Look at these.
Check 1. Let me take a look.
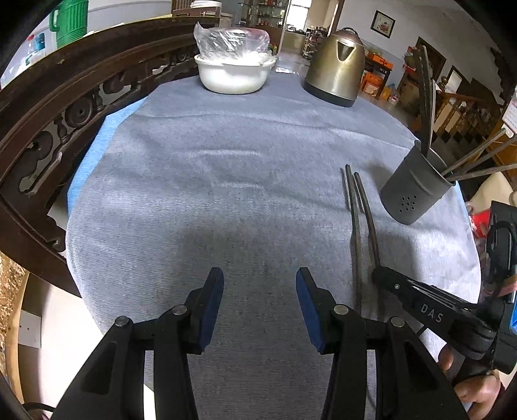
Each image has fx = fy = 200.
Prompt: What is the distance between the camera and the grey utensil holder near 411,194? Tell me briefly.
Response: About 195 millimeters from the camera.

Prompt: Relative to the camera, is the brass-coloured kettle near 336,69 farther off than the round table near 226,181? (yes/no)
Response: Yes

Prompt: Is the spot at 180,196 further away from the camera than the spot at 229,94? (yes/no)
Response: No

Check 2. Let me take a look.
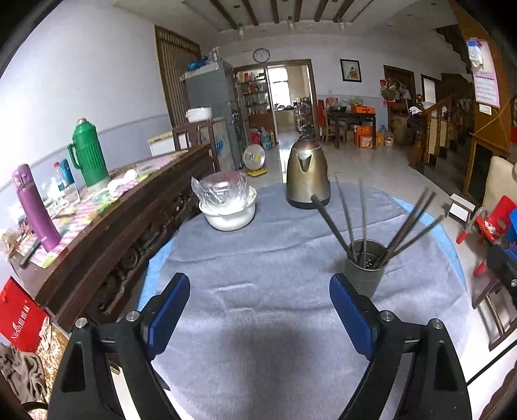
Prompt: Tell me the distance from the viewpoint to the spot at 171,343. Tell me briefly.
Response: Somewhere near 307 millimeters.

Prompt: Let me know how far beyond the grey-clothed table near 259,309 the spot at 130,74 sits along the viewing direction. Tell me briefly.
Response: 932 millimeters.

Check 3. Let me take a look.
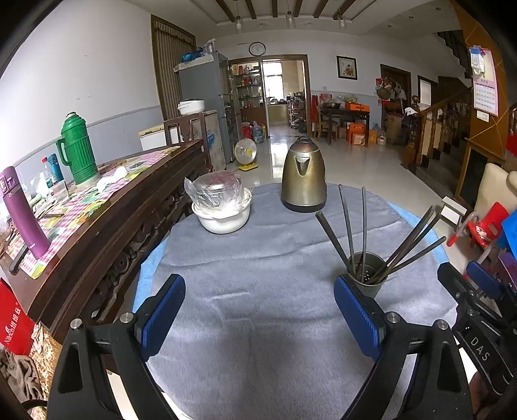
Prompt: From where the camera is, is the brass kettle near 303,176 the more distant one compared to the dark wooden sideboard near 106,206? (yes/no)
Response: Yes

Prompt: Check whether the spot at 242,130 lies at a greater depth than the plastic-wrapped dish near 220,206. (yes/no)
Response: Yes

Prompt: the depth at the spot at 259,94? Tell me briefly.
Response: Roughly 3911 millimeters from the viewpoint.

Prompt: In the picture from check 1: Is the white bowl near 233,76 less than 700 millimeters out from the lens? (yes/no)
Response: Yes

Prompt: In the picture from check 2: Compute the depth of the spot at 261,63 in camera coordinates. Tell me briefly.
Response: Approximately 3450 millimeters.

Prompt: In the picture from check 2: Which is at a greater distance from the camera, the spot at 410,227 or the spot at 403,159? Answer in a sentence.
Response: I'd go with the spot at 403,159.

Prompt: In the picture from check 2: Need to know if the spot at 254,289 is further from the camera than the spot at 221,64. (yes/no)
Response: No

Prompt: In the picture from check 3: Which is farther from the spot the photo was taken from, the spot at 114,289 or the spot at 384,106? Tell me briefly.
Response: The spot at 384,106, by depth.

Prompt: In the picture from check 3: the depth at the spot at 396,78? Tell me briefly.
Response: Close to 3009 millimeters.

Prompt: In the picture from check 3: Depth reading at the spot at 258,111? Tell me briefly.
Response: 4080 millimeters, roughly.

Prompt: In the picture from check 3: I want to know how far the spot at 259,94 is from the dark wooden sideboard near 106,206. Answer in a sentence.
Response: I get 4584 millimeters.

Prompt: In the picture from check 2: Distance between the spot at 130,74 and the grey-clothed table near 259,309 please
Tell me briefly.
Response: Around 2339 millimeters.

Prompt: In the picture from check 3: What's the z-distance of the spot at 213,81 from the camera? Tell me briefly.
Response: 2249 millimeters.

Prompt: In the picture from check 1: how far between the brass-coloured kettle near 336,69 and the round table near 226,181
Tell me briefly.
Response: About 421 millimeters.

